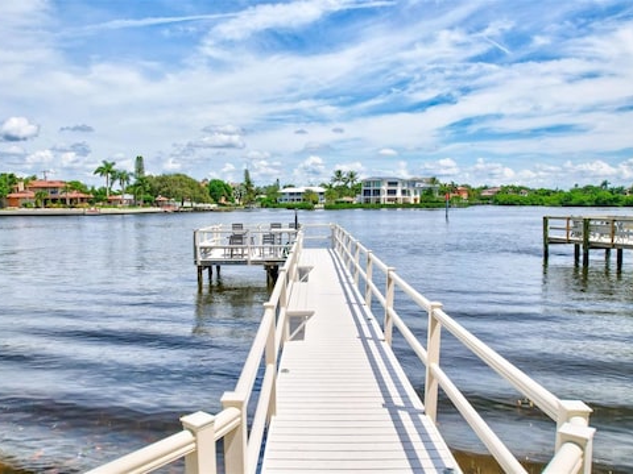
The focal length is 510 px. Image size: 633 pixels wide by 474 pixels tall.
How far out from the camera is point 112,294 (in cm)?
1975

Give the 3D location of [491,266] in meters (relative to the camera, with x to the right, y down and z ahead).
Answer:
(9.27, 1.58, 27.47)

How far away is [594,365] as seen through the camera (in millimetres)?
10916

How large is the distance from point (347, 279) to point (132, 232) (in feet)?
168

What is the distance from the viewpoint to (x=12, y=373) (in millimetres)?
10635

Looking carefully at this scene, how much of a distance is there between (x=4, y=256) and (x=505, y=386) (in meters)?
34.7

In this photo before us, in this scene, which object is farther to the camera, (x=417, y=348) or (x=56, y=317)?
(x=56, y=317)

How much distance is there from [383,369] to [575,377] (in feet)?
18.9

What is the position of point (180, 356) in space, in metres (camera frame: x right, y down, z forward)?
(-3.18, 2.77, 11.73)

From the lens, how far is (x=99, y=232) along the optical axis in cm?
5944

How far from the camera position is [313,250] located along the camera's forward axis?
20.9m

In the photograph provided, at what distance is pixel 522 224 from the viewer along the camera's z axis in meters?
69.5

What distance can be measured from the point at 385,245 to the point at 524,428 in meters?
33.5

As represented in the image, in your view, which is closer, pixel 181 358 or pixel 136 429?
pixel 136 429

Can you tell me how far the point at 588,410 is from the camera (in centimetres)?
237

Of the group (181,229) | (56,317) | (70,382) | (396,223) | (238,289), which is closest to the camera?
(70,382)

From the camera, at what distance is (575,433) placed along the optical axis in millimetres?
2186

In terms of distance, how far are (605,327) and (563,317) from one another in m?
1.30

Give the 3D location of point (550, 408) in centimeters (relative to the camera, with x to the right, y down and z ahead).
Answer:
(116, 85, 257)

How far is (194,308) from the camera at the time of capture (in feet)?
56.2

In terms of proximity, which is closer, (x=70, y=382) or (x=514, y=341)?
(x=70, y=382)

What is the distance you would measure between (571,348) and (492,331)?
205 centimetres

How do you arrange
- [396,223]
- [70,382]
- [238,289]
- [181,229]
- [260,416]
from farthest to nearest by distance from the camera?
[396,223] > [181,229] > [238,289] > [70,382] > [260,416]
